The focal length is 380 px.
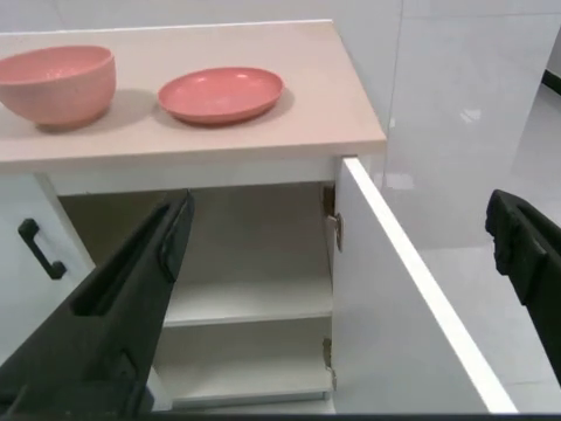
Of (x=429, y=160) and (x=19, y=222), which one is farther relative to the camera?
(x=429, y=160)

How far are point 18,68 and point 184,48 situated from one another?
0.291 metres

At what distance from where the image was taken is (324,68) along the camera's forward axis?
1.976ft

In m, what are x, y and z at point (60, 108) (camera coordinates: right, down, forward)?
(-0.249, -0.116, 0.455)

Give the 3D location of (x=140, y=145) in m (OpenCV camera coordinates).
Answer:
(-0.156, -0.073, 0.444)

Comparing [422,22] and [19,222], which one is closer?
[19,222]

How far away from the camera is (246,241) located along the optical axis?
81.3 cm

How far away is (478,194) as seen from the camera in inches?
47.35

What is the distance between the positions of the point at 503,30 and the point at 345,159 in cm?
76.1

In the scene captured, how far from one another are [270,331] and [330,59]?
63.9 cm

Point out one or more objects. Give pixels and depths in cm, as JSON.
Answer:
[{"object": "bowl", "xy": [52, 83], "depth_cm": 43.1}]

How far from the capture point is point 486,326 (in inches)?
40.88

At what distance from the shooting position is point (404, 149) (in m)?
1.096

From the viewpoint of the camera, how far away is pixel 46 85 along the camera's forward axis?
0.429m

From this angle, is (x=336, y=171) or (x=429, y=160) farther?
(x=429, y=160)

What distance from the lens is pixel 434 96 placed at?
0.994 meters

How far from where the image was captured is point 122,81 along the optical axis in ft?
2.019

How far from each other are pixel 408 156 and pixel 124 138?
86.4cm
